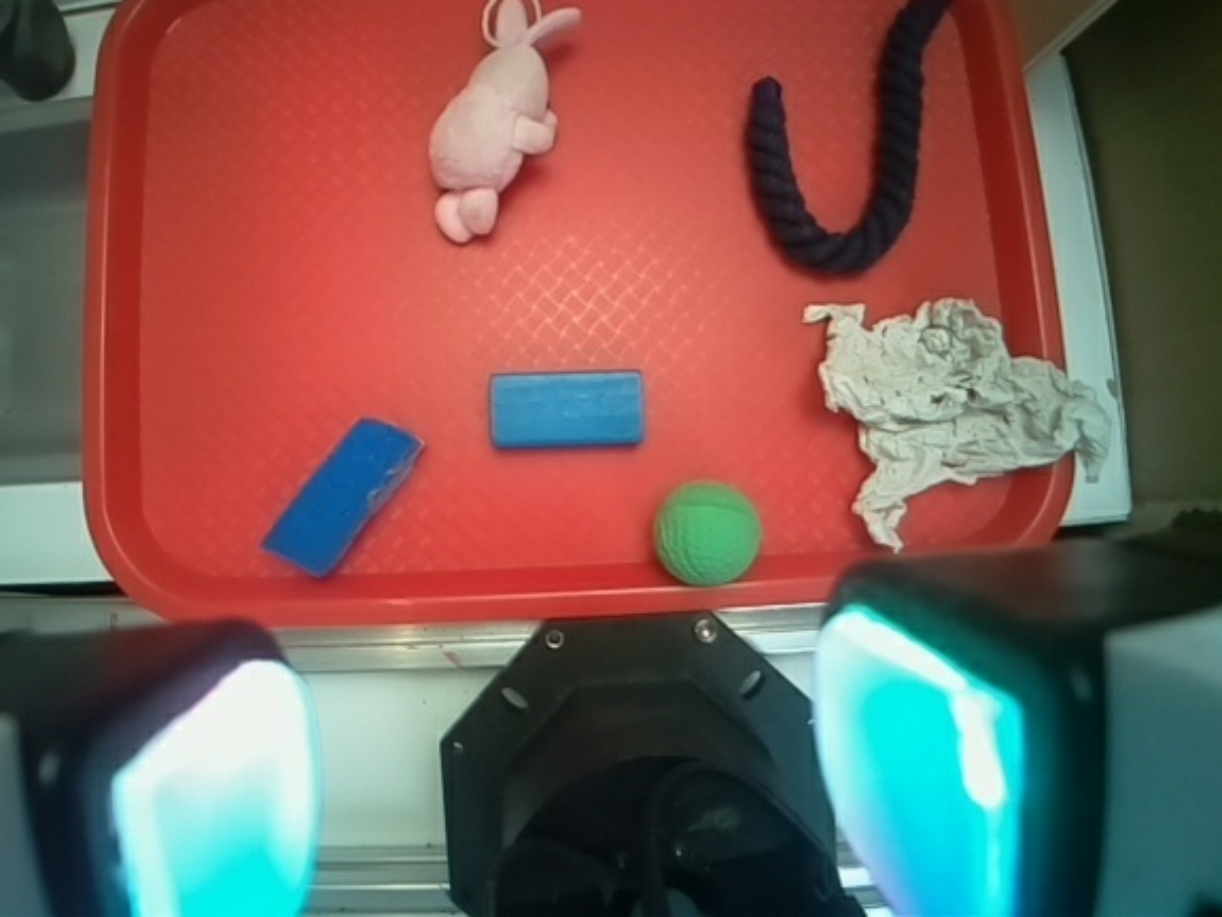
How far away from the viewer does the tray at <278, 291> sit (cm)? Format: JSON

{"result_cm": 29.5}

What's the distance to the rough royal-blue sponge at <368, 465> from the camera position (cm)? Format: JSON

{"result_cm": 27.0}

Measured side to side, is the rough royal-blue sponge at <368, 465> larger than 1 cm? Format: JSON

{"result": true}

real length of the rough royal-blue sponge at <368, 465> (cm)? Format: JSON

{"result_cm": 6.6}

